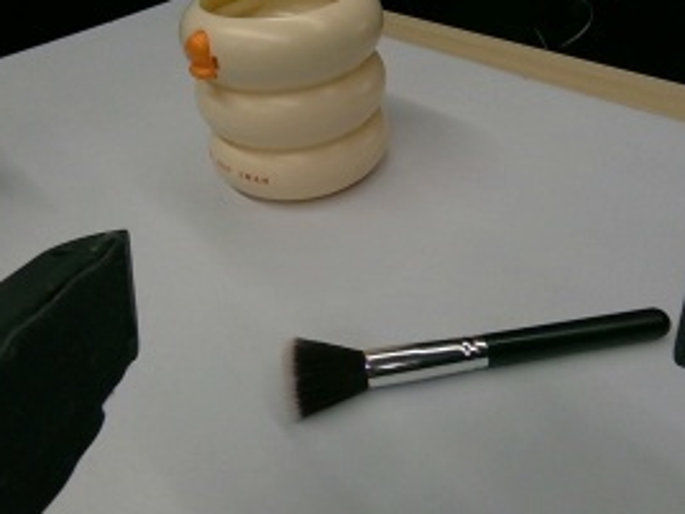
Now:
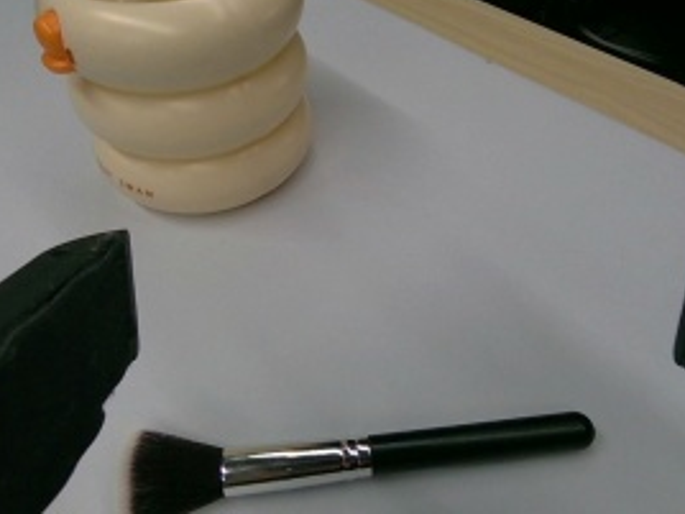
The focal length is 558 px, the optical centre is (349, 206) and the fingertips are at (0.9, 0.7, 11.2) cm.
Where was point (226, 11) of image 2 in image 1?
[325, 24]
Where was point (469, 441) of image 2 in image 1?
[566, 332]
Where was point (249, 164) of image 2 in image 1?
[344, 154]
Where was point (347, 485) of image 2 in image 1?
[467, 375]
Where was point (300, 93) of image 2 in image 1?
[378, 102]
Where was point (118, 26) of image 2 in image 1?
[246, 39]
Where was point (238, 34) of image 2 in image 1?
[334, 42]
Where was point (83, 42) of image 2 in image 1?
[223, 51]
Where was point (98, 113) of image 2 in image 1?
[227, 113]
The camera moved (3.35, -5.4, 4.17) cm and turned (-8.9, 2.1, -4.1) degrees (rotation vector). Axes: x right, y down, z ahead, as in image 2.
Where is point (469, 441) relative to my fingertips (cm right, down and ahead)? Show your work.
In image 1: (566, 332)
Lens distortion: small
With the camera's turn undone = (566, 332) rotated by (8.9, -2.1, 4.1) degrees = (532, 256)
Parallax in y = 256 − 441 = -185 px
Pixels from centre = 256 − 206 = 50 px
Depth = (focal length × move down − pixels from centre × move ahead) / parallax = (558 × (-5.4) − 50 × 4.17) / (-185) = (-3013.2 − 208.5) / (-185) = -3221.7 / (-185) = 17.4 cm
Right of the camera = (x − centre x) × depth / focal length = (469 − 349) × 17.4 / 558 = 3.7 cm
Down from the camera = (y − centre y) × depth / focal length = (441 − 206) × 17.4 / 558 = 7.3 cm
Offset = (right, down, depth) − fingertips = (3.7, 7.3, 17.4) − (0.9, 0.7, 11.2) = (2.8, 6.6, 6.2) cm
Would the fingertips close on that exact spot? no
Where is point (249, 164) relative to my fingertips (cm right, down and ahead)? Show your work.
In image 1: (344, 154)
Lens distortion: small
With the camera's turn undone = (344, 154) rotated by (8.9, -2.1, 4.1) degrees = (330, 64)
Parallax in y = 64 − 164 = -100 px
Pixels from centre = 64 − 206 = -142 px
Depth = (focal length × move down − pixels from centre × move ahead) / parallax = (558 × (-5.4) − (-142) × 4.17) / (-100) = (-3013.2 − (-592.14)) / (-100) = -2421.06 / (-100) = 24.2 cm
Right of the camera = (x − centre x) × depth / focal length = (249 − 349) × 24.2 / 558 = -4.3 cm
Down from the camera = (y − centre y) × depth / focal length = (164 − 206) × 24.2 / 558 = -1.8 cm
Offset = (right, down, depth) − fingertips = (-4.3, -1.8, 24.2) − (0.9, 0.7, 11.2) = (-5.2, -2.5, 13.0) cm
Would the fingertips close on that exact spot? no
